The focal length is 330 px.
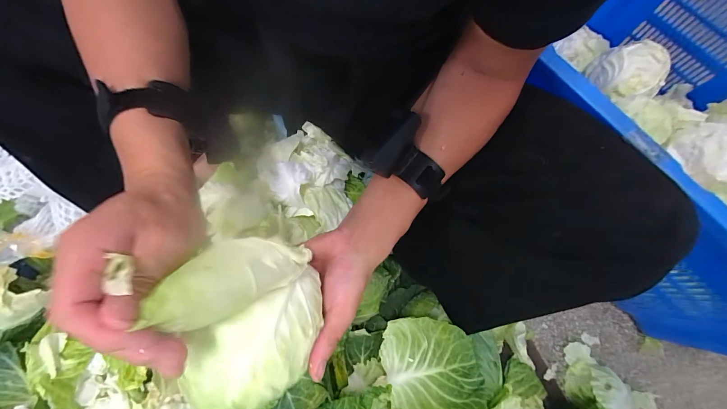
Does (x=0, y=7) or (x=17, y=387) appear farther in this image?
(x=17, y=387)

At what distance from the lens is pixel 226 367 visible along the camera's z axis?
23.3cm

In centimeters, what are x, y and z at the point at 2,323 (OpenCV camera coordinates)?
(-56.5, 18.7, 51.2)

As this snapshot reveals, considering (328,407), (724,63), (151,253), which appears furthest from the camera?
(724,63)

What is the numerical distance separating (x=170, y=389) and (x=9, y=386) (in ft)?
0.816

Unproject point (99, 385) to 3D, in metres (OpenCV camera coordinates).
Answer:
(-0.394, 0.270, 0.489)

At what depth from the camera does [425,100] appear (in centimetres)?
35.3

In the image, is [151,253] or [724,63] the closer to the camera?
[151,253]

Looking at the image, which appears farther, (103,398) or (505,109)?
(103,398)

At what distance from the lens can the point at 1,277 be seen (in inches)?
21.39

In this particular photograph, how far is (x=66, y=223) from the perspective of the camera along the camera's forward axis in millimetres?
531

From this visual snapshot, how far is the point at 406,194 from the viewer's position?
1.131 ft

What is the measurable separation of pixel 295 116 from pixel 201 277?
0.328 m

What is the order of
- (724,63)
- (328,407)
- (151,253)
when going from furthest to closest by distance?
(724,63), (328,407), (151,253)

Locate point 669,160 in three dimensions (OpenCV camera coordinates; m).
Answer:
(0.353, -0.051, 0.378)

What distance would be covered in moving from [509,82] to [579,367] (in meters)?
0.592

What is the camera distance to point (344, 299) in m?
0.316

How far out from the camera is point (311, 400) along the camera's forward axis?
1.287ft

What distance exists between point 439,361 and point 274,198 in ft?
1.201

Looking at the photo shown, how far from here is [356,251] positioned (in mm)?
334

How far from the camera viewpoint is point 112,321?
17.3 centimetres

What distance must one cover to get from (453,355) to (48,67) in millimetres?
709

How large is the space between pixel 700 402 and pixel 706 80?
644mm
